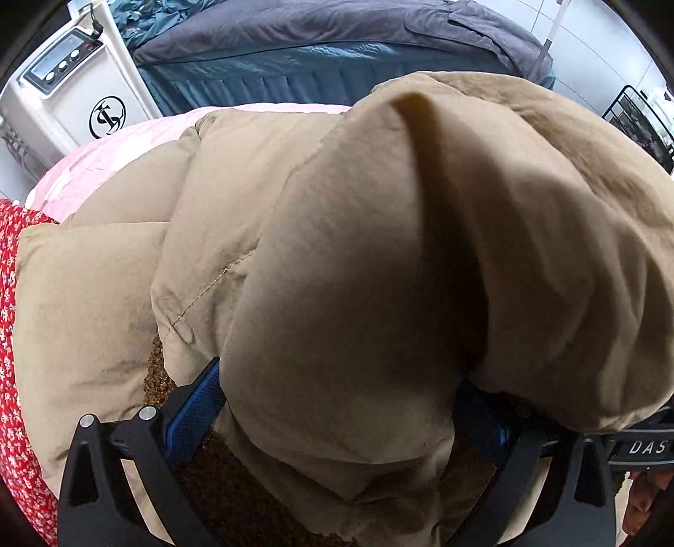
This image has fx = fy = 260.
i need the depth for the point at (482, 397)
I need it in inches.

2.9 inches.

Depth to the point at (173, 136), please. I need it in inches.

8.4 inches.

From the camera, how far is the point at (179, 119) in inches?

9.0 inches.

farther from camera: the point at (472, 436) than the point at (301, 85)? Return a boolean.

False

